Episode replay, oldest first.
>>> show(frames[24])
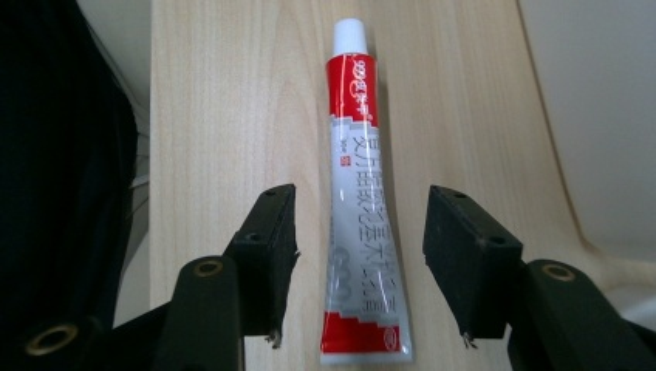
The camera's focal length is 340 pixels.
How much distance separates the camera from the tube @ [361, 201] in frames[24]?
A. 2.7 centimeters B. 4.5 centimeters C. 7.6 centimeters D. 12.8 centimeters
D
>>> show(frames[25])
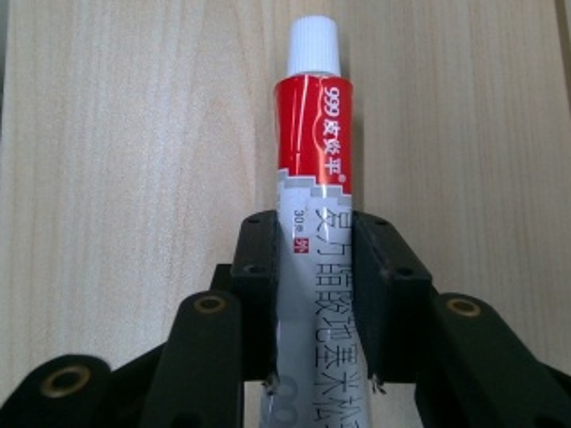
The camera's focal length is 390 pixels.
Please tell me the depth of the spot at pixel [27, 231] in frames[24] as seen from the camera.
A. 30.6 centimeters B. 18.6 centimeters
B
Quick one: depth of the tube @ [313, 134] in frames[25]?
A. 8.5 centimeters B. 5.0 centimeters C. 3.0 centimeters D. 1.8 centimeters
A
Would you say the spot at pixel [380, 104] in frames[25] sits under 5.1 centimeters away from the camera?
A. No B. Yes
A
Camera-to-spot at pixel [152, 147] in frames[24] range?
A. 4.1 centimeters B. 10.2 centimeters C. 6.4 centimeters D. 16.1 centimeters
D
